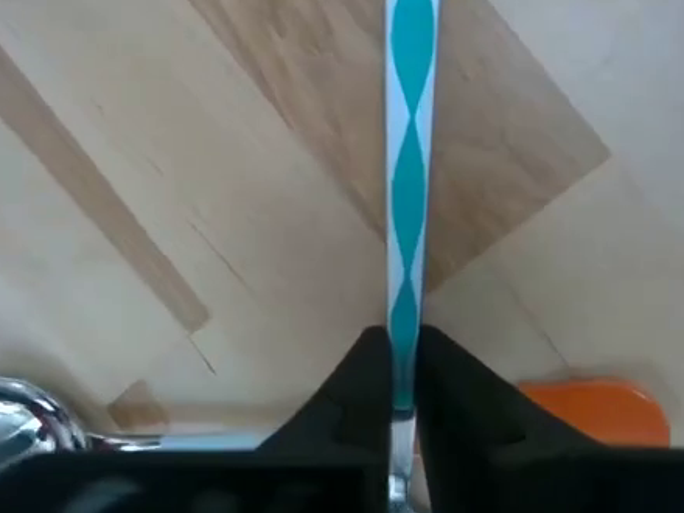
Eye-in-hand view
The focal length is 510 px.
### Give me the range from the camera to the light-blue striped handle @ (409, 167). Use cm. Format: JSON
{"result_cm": 9.8}

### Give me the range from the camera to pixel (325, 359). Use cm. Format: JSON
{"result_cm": 10.6}

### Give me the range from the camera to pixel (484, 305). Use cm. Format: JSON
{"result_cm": 9.9}

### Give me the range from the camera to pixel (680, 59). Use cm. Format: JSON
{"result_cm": 8.6}

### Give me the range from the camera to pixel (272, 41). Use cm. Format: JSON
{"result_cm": 10.0}

